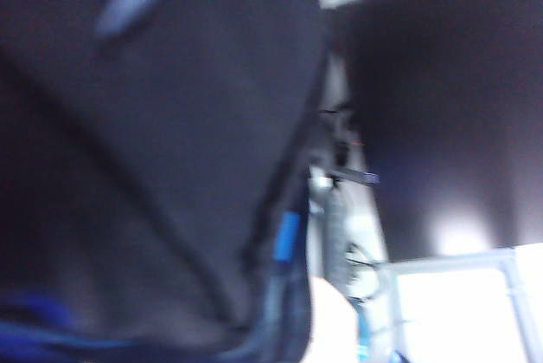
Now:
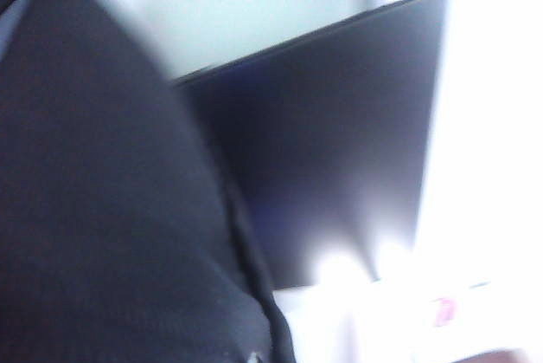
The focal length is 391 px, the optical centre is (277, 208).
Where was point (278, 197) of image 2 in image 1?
[433, 153]
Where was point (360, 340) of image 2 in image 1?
[478, 328]
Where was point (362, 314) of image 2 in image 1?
[485, 304]
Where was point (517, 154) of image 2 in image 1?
out of view
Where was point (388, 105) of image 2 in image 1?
out of view
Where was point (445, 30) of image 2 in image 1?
out of view
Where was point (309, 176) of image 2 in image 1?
[470, 136]
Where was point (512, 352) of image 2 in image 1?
out of view
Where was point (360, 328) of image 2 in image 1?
[479, 317]
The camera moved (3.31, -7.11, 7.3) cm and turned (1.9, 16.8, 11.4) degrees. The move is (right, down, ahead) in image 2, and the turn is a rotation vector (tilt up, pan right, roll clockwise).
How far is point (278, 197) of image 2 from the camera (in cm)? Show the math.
Match in image 1: (433, 153)
Lens distortion: small
With the camera's turn undone = (433, 153) rotated by (-1.9, -16.8, -11.4) degrees = (300, 153)
Shift in y = 153 - 197 = -44 px
Pixels from centre = 153 - 208 = -55 px
Depth = (focal length · move down - pixels from centre · move ahead) / shift = (391 · (-7.11) - (-55) · 7.3) / (-44) = (-2780.01 - (-401.5)) / (-44) = -2378.51 / (-44) = 54.1 cm
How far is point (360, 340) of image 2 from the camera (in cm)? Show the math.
Match in image 1: (478, 328)
Lens distortion: small
With the camera's turn undone = (478, 328) rotated by (-1.9, -16.8, -11.4) degrees = (369, 302)
Shift in y = 302 - 340 = -38 px
Pixels from centre = 302 - 208 = 94 px
Depth = (focal length · move down - pixels from centre · move ahead) / shift = (391 · (-7.11) - 94 · 7.3) / (-38) = (-2780.01 - 686.2) / (-38) = -3466.21 / (-38) = 91.2 cm
